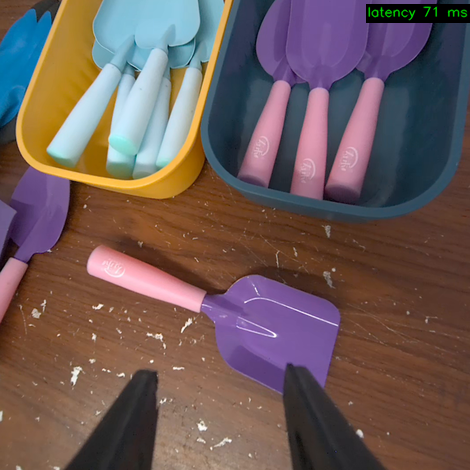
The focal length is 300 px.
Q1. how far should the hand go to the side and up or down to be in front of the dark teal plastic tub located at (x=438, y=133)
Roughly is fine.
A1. Depth aside, aligning with the dark teal plastic tub located at (x=438, y=133) needs a move of 6 inches to the right and 2 inches up.

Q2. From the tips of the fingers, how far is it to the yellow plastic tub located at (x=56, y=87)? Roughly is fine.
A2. The straight-line distance between the gripper tips and the yellow plastic tub located at (x=56, y=87) is 11 inches.

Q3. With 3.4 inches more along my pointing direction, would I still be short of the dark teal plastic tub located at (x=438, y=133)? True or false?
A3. True.

